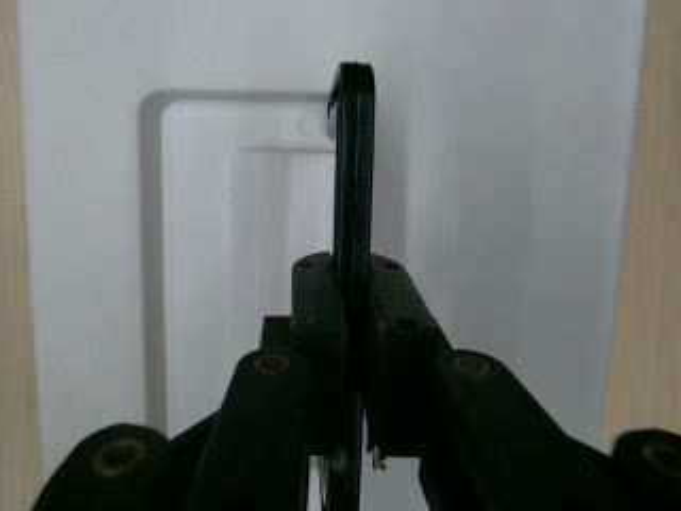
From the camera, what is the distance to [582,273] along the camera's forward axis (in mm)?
170

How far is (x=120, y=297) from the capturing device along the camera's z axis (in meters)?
0.153

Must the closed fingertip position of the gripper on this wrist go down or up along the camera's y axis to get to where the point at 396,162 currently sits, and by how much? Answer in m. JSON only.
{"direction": "up", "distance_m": 0.037}

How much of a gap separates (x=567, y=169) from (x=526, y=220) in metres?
0.021

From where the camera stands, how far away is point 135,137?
14.2 centimetres

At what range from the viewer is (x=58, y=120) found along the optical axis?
13.7cm

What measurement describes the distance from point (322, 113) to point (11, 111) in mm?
225

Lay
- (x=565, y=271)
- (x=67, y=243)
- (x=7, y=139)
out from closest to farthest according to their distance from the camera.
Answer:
(x=67, y=243), (x=565, y=271), (x=7, y=139)

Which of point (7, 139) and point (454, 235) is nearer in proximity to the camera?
point (454, 235)

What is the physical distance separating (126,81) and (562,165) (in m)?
0.144

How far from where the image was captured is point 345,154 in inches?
3.24

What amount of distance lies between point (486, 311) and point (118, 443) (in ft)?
0.459

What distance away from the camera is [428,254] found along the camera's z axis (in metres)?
0.164

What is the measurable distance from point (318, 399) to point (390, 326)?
0.054ft

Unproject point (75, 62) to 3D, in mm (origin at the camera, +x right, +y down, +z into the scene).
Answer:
(-81, -59, 133)

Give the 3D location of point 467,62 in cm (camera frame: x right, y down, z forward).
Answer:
(3.9, -6.1, 14.9)

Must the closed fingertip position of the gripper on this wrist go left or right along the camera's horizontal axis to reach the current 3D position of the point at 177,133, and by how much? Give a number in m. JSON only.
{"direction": "left", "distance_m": 0.050}

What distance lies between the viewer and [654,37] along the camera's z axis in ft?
1.055

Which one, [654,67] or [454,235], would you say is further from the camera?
[654,67]

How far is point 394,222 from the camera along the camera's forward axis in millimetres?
160

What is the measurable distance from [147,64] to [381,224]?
0.090 meters

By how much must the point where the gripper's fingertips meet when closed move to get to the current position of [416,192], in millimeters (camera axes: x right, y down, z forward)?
(27, -28, 46)

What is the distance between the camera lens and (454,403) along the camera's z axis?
0.210 feet

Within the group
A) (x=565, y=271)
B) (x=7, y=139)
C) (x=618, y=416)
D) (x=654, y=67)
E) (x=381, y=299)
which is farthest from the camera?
(x=618, y=416)

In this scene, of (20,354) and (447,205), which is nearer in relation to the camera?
(447,205)

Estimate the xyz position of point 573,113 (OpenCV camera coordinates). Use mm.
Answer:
(75, -46, 157)

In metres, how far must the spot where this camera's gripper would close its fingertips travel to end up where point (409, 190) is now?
0.059
